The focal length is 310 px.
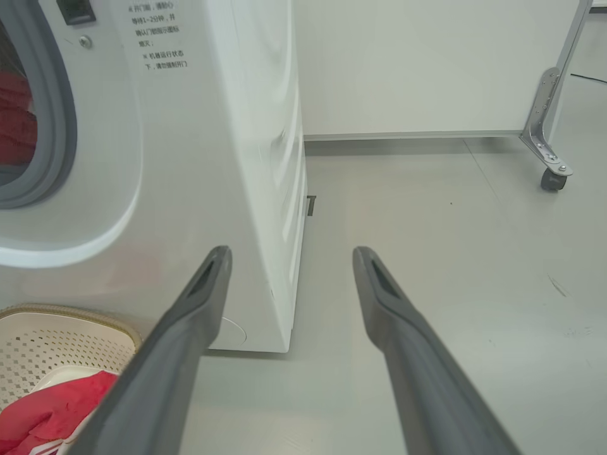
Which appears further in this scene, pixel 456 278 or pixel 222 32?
pixel 456 278

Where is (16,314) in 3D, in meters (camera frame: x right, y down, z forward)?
(-0.394, 0.120, 0.391)

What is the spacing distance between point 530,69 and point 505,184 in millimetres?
256

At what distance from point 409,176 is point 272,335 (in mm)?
577

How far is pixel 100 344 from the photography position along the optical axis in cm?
40.4

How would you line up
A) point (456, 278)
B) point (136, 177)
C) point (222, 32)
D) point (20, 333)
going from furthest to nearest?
point (456, 278)
point (20, 333)
point (136, 177)
point (222, 32)

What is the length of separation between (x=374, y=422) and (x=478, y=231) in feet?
1.427

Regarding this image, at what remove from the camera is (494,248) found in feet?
2.019

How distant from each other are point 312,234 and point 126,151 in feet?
1.523

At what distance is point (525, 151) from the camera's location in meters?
0.869

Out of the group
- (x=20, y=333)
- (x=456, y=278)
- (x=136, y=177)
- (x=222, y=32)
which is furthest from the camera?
(x=456, y=278)

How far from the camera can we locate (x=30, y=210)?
1.005 ft

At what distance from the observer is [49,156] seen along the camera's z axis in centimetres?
25.3

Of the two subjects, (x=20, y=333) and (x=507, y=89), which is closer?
(x=20, y=333)

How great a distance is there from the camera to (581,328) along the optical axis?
48.1cm

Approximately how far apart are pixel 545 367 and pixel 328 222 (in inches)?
16.91

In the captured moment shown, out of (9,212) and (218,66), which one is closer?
(218,66)

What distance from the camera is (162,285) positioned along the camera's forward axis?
0.348 m

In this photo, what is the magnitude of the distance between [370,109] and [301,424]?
0.707 m

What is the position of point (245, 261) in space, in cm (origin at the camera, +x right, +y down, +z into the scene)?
(-5.8, 3.4, 31.0)

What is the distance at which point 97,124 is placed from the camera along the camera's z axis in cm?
23.5

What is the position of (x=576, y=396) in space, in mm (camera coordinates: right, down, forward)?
(349, 217, 410)

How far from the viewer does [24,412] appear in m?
0.306
